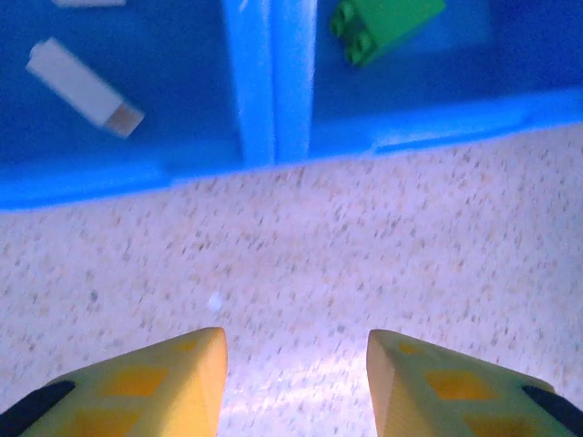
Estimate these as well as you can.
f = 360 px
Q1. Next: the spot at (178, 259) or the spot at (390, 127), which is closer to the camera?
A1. The spot at (390, 127).

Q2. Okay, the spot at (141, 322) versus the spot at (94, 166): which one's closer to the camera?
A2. The spot at (94, 166).

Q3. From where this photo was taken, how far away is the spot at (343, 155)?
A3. 14.3 centimeters.

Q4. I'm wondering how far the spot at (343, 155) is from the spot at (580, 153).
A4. 17.3 centimeters.

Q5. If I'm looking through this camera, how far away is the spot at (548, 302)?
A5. 21.8 centimeters.

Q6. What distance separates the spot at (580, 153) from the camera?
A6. 21.5 centimeters.

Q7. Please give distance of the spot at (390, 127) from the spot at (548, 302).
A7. 16.8 centimeters.

